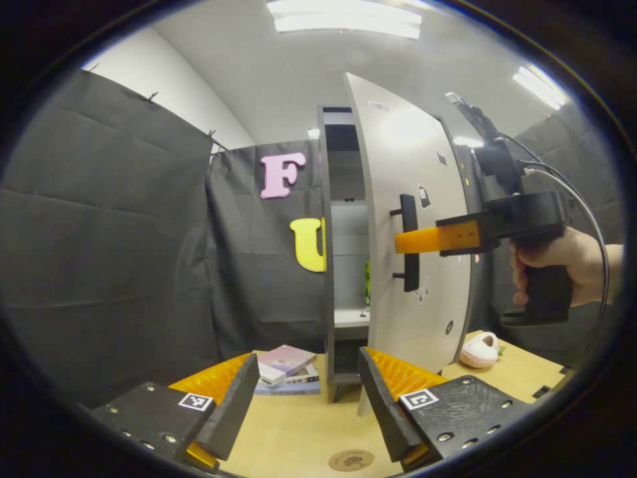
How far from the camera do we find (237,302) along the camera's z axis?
1.094 m

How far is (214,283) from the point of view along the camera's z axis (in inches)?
43.04

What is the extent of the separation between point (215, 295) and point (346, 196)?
3.091 feet

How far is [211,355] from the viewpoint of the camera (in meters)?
0.918

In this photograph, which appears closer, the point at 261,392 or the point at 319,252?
the point at 261,392

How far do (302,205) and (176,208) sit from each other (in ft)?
2.430

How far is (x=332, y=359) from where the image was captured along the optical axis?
0.485m

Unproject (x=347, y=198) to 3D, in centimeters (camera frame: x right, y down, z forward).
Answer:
(11.7, -18.3, 83.4)

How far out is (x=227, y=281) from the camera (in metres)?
1.107

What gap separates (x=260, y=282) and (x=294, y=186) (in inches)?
27.42

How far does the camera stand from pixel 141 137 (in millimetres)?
651

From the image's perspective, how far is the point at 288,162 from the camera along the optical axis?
1342 millimetres

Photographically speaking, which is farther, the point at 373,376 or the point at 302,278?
the point at 302,278

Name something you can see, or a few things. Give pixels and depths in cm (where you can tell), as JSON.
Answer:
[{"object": "tall white cabinet", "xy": [338, 199], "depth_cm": 83.2}, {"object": "wooden table", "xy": [290, 431]}, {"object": "round brown coaster", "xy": [351, 459]}, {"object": "pink plush slipper", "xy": [478, 350]}, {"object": "green bottle", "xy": [367, 284]}]

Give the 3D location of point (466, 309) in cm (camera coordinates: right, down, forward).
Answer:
(44.0, 22.8, 48.3)

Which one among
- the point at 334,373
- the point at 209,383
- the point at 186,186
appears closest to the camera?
the point at 209,383

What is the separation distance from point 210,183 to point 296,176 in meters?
0.575

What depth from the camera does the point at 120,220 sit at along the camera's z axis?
0.586 metres
